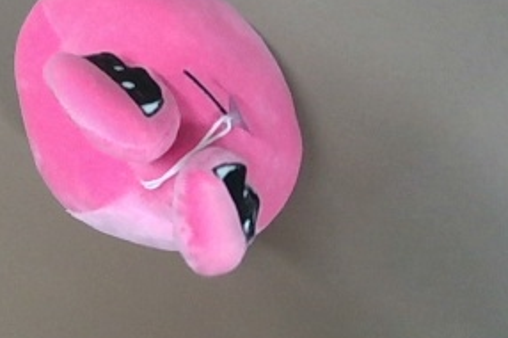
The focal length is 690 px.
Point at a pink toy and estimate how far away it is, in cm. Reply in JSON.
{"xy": [155, 98], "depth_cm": 29.4}
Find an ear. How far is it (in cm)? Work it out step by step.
Position in the image: (119, 104)
Endpoints: (67, 53), (164, 150)
Span in pixels = sqrt((164 - 67)^2 + (150 - 53)^2) = 137 px
True span ≈ 5.8 cm
Depth = focal length * true span / span in pixels = 690 * 5.8 / 137 = 29.2 cm
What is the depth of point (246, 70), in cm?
36.2
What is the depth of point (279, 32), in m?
0.438
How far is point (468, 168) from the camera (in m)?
0.447
